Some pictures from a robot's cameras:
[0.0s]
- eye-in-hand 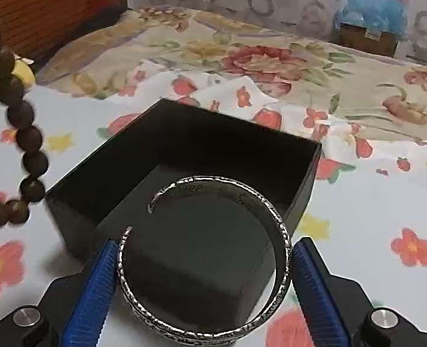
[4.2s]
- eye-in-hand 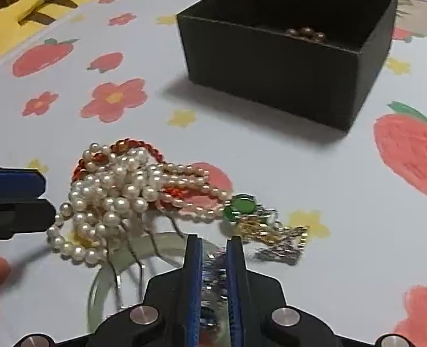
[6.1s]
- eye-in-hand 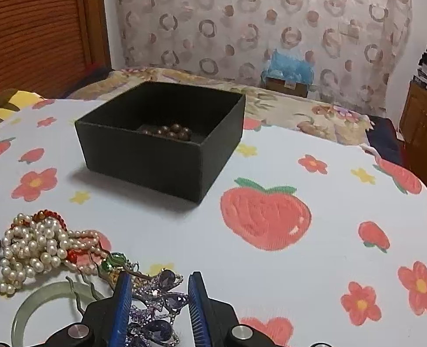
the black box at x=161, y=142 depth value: 20.1 centimeters.
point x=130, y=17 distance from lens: 195.5 centimeters.
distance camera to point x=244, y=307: 15.3 centimeters.
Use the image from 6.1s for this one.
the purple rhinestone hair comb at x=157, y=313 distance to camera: 11.2 centimeters.
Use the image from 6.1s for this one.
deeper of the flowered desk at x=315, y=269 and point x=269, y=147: Point x=269, y=147.
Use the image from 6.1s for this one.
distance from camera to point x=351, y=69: 173.1 centimeters.
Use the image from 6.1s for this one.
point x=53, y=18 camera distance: 92.0 centimeters.
